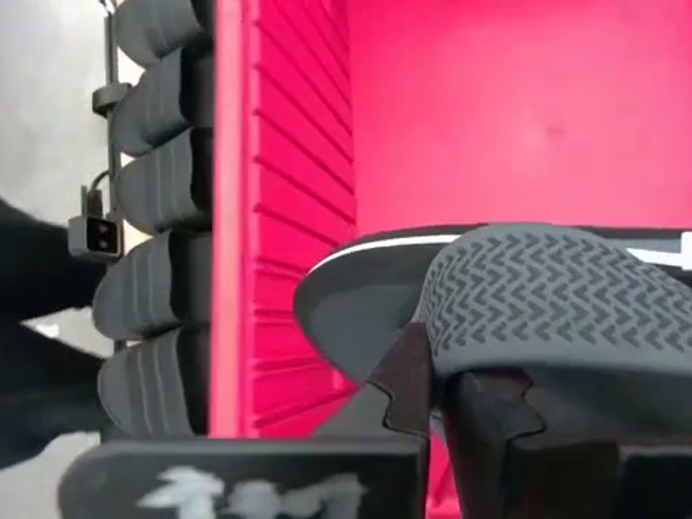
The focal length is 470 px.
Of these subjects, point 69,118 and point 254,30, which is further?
point 69,118

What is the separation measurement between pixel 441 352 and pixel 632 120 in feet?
1.304

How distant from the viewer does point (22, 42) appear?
6.744 feet

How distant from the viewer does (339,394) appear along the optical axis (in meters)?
0.360

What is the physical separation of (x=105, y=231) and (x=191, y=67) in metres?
0.210

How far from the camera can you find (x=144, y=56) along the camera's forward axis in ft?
1.843

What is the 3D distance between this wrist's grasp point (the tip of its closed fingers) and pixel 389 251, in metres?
0.027

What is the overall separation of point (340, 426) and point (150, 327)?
46.6 cm

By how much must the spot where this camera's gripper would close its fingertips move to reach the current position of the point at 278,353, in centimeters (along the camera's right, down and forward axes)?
(-6.2, 4.0, 19.1)

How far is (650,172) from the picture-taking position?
1.214 feet

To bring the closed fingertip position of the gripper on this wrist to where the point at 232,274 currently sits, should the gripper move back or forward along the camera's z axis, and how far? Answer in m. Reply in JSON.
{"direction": "forward", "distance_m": 0.173}

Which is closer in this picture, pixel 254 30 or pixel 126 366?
pixel 254 30

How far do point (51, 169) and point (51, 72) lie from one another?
1.362 feet

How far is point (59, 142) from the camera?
6.195 ft

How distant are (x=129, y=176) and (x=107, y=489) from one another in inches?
21.91

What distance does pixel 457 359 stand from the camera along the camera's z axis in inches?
3.21

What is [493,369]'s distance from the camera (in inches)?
3.02

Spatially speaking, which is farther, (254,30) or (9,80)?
(9,80)

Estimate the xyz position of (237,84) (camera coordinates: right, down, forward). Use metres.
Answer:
(-0.068, -0.110, 0.300)

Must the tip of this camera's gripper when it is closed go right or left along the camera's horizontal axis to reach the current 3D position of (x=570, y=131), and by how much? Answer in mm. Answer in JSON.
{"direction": "right", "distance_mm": 180}

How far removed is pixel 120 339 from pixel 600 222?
1.596 ft

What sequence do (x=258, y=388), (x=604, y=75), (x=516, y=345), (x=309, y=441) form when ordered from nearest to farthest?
(x=309, y=441) < (x=516, y=345) < (x=258, y=388) < (x=604, y=75)

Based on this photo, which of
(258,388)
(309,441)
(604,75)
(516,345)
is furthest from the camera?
(604,75)

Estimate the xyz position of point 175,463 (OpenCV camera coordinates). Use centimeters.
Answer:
(-1.3, 1.5, 3.6)

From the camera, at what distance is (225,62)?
0.303m

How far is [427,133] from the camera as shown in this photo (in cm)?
44.7

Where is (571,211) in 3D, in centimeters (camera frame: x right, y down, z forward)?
(19.7, -4.2, 38.9)
